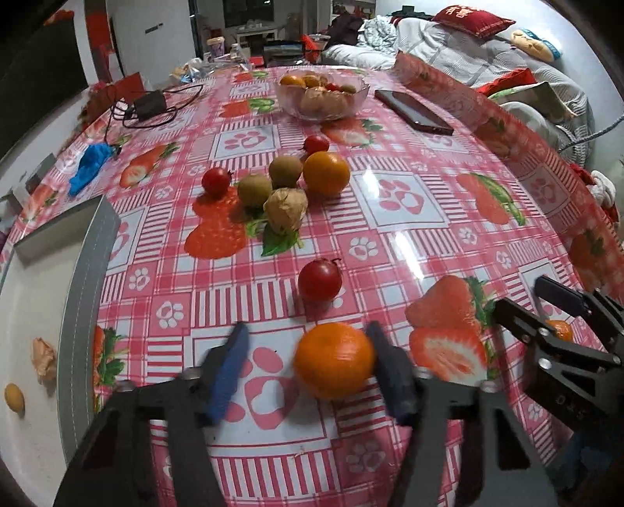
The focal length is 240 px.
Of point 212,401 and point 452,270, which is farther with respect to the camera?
point 452,270

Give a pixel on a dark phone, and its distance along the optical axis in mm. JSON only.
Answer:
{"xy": [413, 111], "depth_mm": 281}

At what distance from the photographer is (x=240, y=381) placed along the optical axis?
0.354 feet

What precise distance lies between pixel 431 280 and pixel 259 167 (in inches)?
6.63

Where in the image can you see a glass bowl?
(322, 102)

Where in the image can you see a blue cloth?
(91, 166)

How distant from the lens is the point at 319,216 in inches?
6.56

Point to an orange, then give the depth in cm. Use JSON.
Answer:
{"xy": [334, 360], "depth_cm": 8.6}

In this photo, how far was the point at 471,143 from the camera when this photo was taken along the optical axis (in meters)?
0.26

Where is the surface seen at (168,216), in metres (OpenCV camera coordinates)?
(-0.112, -0.041, 0.169)

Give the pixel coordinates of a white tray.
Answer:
[88, 281]

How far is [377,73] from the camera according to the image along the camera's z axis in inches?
17.92

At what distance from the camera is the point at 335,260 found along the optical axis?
0.481 ft

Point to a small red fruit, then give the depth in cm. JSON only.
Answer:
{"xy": [320, 280], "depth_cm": 11.9}

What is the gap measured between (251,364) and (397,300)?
0.09m

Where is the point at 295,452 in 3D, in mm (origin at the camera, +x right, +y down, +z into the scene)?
(-5, 88, 88)

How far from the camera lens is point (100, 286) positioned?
0.433ft

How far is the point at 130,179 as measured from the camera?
8.11 inches

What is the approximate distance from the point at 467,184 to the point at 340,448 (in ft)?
0.83

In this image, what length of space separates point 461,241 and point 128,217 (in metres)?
0.28

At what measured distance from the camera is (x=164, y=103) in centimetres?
32.7

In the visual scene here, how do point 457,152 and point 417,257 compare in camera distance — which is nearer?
point 417,257

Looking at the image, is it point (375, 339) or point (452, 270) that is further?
point (452, 270)
